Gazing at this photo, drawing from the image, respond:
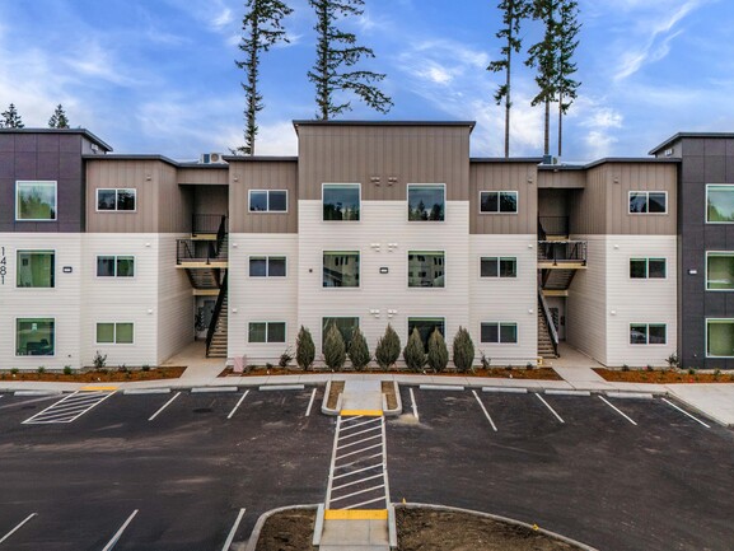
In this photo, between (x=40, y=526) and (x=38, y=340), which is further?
(x=38, y=340)

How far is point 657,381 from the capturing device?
19080mm

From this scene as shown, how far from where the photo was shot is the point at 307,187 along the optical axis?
68.8 ft

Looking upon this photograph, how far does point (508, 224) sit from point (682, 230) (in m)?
7.38

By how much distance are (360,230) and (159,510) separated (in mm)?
13788

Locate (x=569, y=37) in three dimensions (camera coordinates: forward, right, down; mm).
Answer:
(31019, 12976, -15250)

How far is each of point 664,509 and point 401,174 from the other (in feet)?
49.5

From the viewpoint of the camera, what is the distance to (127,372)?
799 inches

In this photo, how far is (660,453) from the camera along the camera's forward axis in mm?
12577

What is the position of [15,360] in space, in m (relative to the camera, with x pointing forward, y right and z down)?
(20.50, -14.71, 3.57)

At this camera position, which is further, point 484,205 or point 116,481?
point 484,205

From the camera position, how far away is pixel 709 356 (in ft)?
68.1

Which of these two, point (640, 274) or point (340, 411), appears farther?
point (640, 274)

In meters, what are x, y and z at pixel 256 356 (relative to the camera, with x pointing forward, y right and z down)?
(21.36, -4.85, 3.57)

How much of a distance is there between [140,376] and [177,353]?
367 centimetres

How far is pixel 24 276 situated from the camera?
20606 millimetres

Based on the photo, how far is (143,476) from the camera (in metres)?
11.1

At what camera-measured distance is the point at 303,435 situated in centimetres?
1363

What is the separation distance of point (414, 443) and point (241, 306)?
1123cm

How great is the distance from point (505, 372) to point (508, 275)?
4.25 meters

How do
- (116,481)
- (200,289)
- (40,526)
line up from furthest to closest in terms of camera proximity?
(200,289) → (116,481) → (40,526)

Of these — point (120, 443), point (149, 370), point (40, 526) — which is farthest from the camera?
point (149, 370)

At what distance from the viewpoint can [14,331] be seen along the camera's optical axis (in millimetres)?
20500
